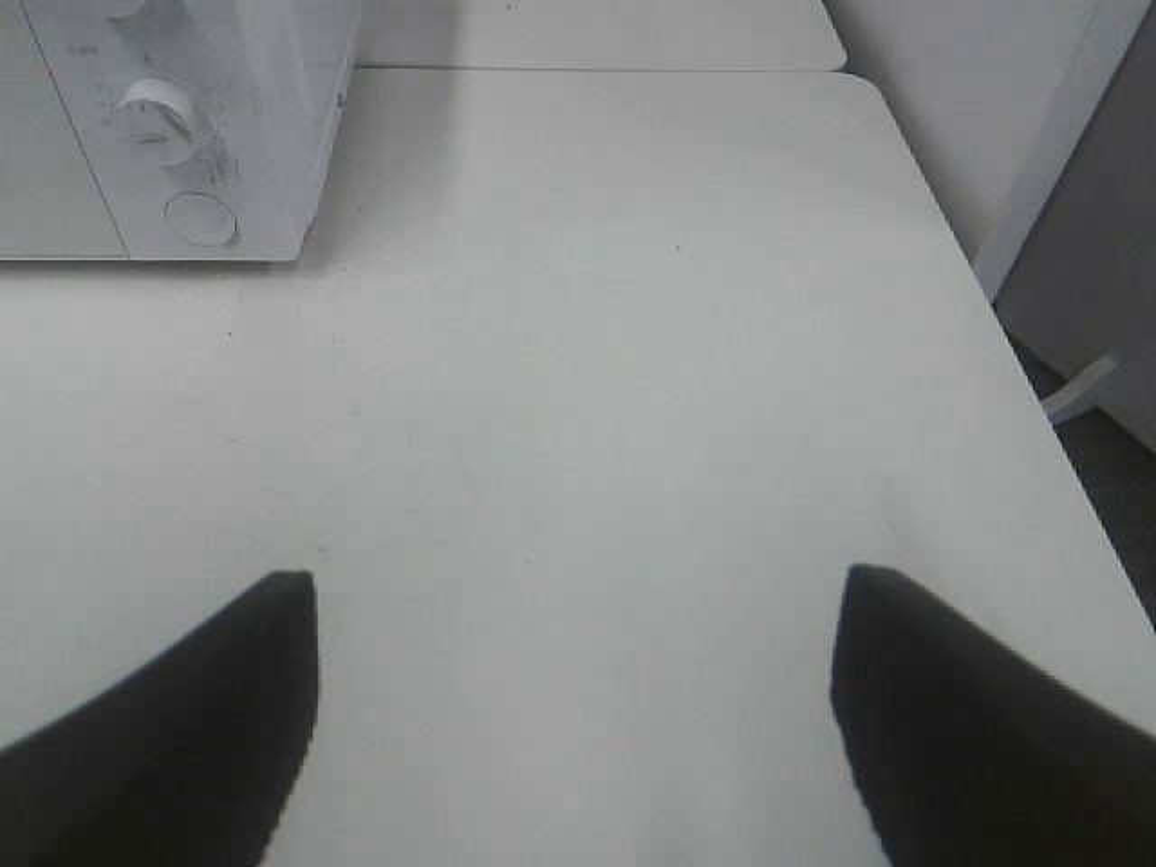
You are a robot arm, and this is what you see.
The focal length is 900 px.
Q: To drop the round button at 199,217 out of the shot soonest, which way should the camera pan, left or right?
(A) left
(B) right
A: (B)
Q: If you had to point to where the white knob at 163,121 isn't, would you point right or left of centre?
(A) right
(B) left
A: (A)
